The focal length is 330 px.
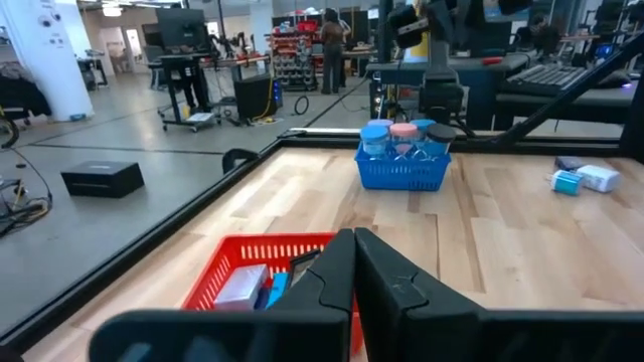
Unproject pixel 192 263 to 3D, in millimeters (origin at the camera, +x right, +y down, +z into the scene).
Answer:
(-162, 98, 398)

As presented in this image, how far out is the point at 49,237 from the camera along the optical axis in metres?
2.073

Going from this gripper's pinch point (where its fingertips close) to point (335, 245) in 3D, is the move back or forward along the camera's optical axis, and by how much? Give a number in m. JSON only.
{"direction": "back", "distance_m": 0.020}

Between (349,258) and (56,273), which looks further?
(56,273)

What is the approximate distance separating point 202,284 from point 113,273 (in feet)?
0.542

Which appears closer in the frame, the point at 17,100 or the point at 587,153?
the point at 587,153

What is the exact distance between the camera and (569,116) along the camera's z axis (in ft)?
2.737

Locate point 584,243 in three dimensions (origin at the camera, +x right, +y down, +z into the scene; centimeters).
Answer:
(31.1, 7.2, 38.7)

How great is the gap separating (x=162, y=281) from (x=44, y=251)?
2178 mm

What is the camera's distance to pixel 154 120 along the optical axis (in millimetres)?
4818

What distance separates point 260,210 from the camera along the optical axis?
0.513 meters

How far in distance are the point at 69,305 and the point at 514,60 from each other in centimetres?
117.1

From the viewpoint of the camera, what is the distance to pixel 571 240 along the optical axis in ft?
1.288

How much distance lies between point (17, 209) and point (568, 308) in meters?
3.299

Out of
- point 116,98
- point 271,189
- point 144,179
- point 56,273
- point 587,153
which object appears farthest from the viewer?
point 116,98

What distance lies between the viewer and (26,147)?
393.3 centimetres

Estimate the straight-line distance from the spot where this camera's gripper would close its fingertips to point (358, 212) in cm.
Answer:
38.2

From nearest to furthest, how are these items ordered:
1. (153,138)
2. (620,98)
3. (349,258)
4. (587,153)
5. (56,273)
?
1. (349,258)
2. (587,153)
3. (620,98)
4. (56,273)
5. (153,138)

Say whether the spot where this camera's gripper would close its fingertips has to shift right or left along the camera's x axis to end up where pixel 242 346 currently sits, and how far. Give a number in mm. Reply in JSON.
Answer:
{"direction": "left", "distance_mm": 19}

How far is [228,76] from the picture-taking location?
4967 mm

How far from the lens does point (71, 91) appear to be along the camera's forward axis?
465.5 centimetres

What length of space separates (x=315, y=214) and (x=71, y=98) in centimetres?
570.2

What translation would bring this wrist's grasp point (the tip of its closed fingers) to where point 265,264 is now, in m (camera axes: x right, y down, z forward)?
(-0.072, 0.064, 0.226)

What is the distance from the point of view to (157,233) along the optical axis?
438mm

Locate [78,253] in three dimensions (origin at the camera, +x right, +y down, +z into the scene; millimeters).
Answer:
(-1434, 408, 1879)

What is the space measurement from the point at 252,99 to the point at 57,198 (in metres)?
2.446

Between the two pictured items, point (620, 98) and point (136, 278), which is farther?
point (620, 98)
